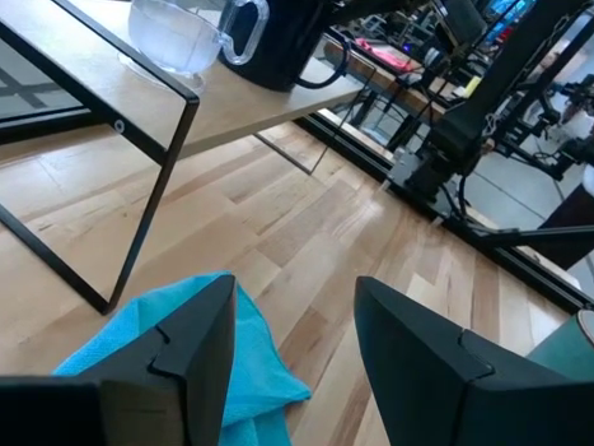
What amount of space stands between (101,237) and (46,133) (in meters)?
0.16

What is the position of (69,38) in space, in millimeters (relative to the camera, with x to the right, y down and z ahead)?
(-157, -127, 271)

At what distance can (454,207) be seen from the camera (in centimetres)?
75.2

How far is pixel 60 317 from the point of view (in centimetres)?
27.7

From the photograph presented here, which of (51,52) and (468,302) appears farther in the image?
(468,302)

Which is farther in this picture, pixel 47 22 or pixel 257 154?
pixel 257 154

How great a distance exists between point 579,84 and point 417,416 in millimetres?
665

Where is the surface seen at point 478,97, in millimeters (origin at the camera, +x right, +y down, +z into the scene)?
(274, -190, 643)

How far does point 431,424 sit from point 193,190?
0.43 m

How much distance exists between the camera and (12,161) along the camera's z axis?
0.36 m

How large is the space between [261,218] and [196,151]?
9.50 inches

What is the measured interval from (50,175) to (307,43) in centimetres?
26.8

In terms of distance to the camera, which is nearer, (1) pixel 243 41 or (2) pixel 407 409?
(2) pixel 407 409

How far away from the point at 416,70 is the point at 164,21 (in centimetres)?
197.0

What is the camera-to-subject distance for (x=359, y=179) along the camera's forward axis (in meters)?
0.73

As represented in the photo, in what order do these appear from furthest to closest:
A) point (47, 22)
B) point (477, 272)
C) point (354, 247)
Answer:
point (477, 272) > point (354, 247) > point (47, 22)

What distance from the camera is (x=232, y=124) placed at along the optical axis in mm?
296

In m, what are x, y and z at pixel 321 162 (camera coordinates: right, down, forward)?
(0.040, -0.103, 0.707)

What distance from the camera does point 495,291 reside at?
65.0 centimetres

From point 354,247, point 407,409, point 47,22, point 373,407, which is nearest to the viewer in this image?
point 407,409

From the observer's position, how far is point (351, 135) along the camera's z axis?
32.34 inches

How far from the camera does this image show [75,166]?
0.40 m

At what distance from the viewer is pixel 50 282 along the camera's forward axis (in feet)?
0.96
